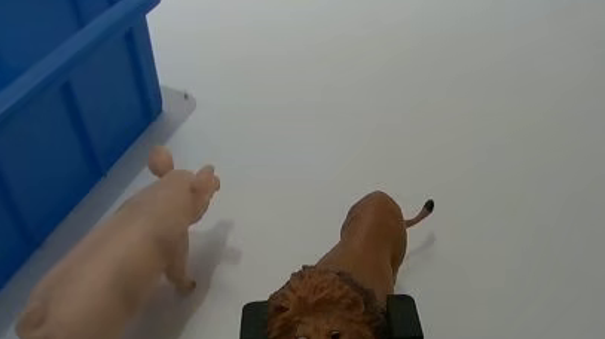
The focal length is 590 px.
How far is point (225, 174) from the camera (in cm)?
28.8
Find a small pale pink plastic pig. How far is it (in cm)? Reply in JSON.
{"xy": [79, 311], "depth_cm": 17.8}
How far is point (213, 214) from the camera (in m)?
0.269
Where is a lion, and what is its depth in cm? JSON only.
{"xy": [326, 314], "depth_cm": 15.5}
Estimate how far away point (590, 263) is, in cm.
24.5
